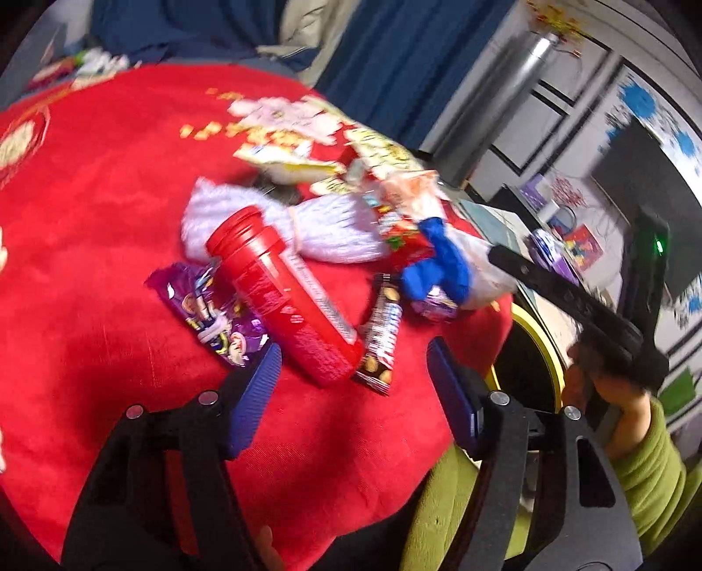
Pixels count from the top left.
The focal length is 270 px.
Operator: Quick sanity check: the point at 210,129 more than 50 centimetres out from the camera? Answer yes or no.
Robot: No.
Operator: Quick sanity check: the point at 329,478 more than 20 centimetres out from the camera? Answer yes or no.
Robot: No.
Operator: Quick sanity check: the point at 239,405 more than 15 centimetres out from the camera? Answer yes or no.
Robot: No.
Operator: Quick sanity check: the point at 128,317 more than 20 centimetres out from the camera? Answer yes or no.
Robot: No.
